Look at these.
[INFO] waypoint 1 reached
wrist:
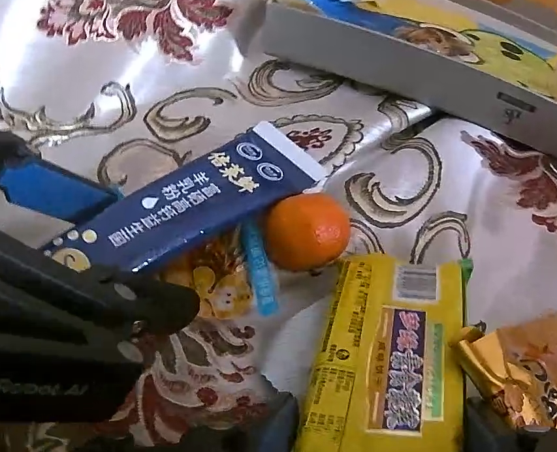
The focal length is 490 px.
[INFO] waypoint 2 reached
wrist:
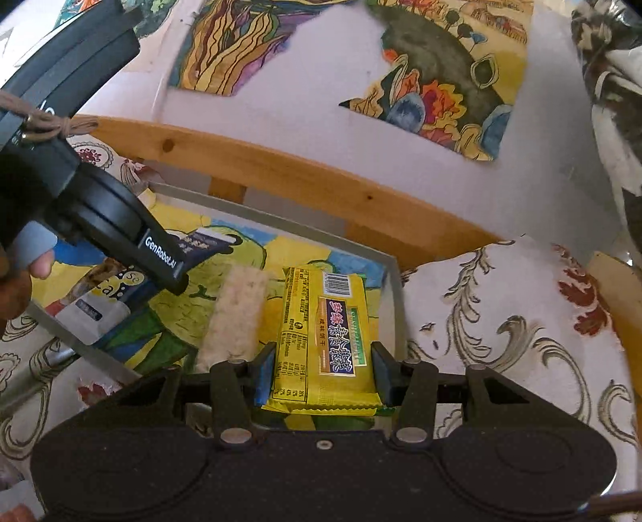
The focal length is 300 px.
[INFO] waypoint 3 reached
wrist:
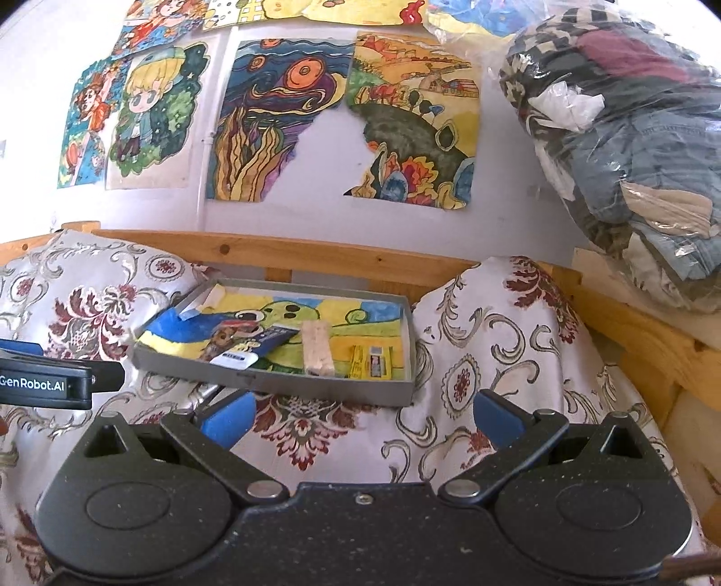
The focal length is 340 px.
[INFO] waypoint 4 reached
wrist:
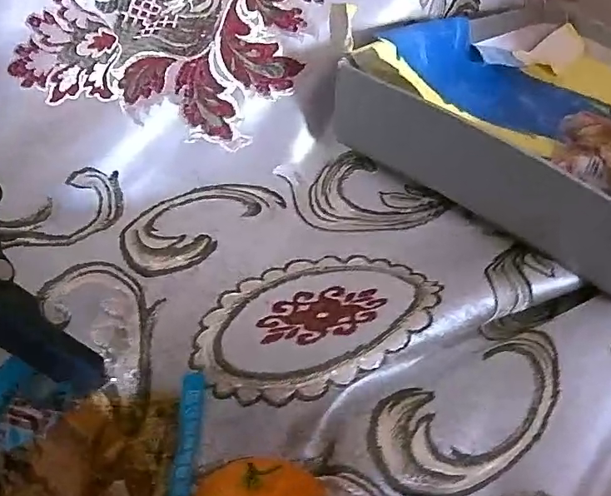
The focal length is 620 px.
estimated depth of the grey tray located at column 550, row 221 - 20.9 centimetres
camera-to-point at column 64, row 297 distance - 20.8 centimetres
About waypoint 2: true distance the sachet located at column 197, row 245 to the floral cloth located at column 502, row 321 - 26.2 centimetres
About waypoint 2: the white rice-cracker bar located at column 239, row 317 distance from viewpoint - 19.9 centimetres
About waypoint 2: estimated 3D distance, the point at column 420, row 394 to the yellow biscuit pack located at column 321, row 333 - 7.3 centimetres
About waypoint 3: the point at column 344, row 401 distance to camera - 36.1 centimetres
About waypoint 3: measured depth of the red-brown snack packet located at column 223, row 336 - 42.8 centimetres
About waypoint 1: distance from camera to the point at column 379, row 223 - 22.7 centimetres
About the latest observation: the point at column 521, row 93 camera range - 33.3 centimetres
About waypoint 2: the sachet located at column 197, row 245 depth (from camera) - 24.5 centimetres
